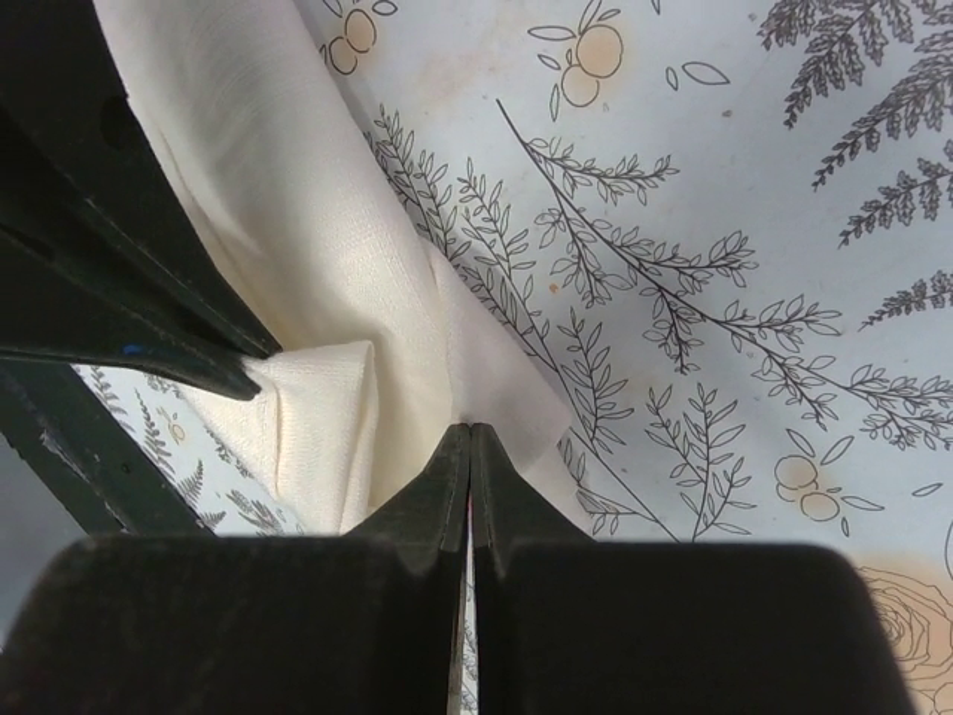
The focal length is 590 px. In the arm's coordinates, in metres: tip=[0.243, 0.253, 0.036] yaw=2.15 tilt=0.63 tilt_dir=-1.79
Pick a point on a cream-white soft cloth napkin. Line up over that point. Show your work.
Cream-white soft cloth napkin: at (398, 356)
Spot straight below the gripper: (509, 400)
Offset right in the image: about -0.025 m
Offset up in the image: about 0.015 m
Image right, in the arm's axes = (cos(yaw), sin(yaw)) = (cos(2.15), sin(2.15)) = (-0.547, 0.837)
Image up, in the arm's axes = (-sin(yaw), cos(yaw)) = (-0.837, -0.547)
Move = offset right * image right + offset up * image up = -0.025 * (-0.547, 0.837) + 0.015 * (-0.837, -0.547) = (0.001, -0.029) m
Target = tip + move = (0.243, 0.253) + (0.001, -0.029) = (0.244, 0.224) m
Distance to move = sqrt(0.001^2 + (-0.029)^2) = 0.029 m
Lined up before moving (within 0.02 m)? 0.029 >= 0.02, so no
